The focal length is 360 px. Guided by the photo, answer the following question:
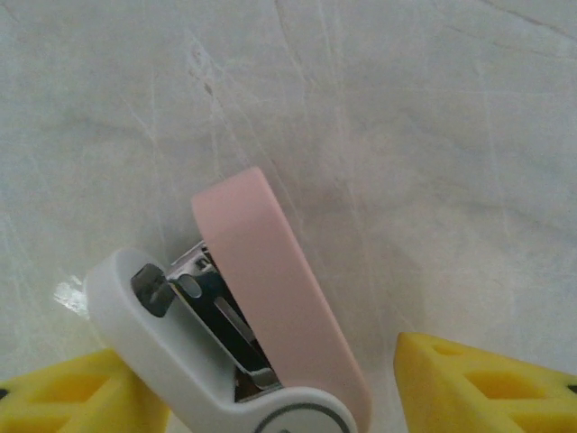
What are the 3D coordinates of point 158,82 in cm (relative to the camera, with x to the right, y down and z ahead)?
(-2.9, -3.2, 8.2)

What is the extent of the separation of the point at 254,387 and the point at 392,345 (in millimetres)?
45

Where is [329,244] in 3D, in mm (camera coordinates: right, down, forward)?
(12, 7, 92)

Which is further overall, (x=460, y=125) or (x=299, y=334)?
(x=460, y=125)

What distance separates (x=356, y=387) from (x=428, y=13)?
8.6cm

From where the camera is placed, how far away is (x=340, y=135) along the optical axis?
8.7 centimetres

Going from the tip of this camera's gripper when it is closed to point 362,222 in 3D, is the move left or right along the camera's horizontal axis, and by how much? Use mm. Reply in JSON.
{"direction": "right", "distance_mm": 20}

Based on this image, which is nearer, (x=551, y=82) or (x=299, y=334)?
(x=299, y=334)

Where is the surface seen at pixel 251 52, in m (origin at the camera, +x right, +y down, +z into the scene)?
(-0.007, -0.039, 0.082)

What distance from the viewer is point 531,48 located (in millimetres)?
86

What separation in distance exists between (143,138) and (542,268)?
11.1 centimetres

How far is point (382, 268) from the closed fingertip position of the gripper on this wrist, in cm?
3.4

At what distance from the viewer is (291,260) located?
65mm

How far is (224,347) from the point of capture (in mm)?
71

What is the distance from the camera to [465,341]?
0.326 feet

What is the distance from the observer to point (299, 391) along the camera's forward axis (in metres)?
0.069

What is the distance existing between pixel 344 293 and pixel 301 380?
0.031 m

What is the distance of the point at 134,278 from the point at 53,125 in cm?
4.5

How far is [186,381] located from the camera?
0.067 metres

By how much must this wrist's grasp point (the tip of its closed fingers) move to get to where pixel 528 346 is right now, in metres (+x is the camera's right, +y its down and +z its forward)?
(0.070, 0.002, 0.008)

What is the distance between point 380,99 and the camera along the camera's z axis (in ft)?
0.283

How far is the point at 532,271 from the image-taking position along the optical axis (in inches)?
3.81
